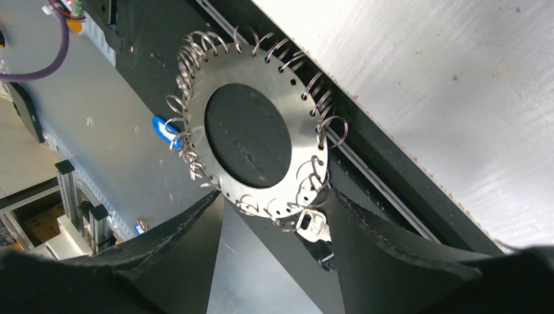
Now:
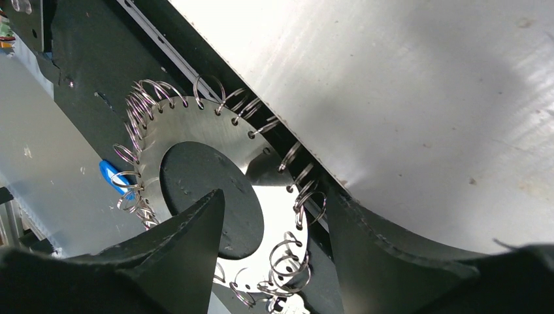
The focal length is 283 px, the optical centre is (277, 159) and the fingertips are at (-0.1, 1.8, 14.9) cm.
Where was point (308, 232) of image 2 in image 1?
[328, 153]
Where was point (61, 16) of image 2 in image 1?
out of view
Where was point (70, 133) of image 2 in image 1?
[128, 96]
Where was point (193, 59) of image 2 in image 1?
[231, 17]
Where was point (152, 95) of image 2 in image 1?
[200, 45]
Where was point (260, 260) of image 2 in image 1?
[288, 185]
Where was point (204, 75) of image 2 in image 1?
[241, 26]
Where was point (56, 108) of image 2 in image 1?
[117, 75]
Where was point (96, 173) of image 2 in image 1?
[149, 130]
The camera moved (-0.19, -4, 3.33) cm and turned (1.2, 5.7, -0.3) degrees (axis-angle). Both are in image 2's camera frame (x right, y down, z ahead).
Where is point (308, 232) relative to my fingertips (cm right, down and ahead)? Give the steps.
Match in image 1: (328, 153)
Lens distortion: small
Without the rotation = (328, 153) rotated by (-1.2, -5.7, 0.3) degrees = (299, 159)
Parallax in y = 159 - 232 = -73 px
Pixels from centre = 159 - 159 = 0 px
Depth = (focal length × move down - pixels from centre × move ahead) / parallax = (283 × (-4) - 0 × 3.33) / (-73) = (-1132 - 0) / (-73) = -1132 / (-73) = 15.5 cm
Right of the camera = (x - centre x) × depth / focal length = (308 - 277) × 15.5 / 283 = 1.7 cm
Down from the camera = (y - centre y) × depth / focal length = (232 - 159) × 15.5 / 283 = 4.0 cm
Offset = (right, down, depth) - fingertips = (1.7, 4.0, 15.5) - (-0.1, 1.8, 14.9) = (1.8, 2.2, 0.6) cm
Would the fingertips close on that exact spot? no
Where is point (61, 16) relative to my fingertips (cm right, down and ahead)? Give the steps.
Match in image 1: out of view, so can't triangulate
Depth by eye ≈ 19.2 cm
Right of the camera ≈ -14.9 cm
Down from the camera ≈ -9.8 cm
Offset = (right, down, depth) - fingertips = (-14.9, -9.8, 19.2) - (-0.1, 1.8, 14.9) = (-14.8, -11.6, 4.3) cm
Would the fingertips close on that exact spot? no
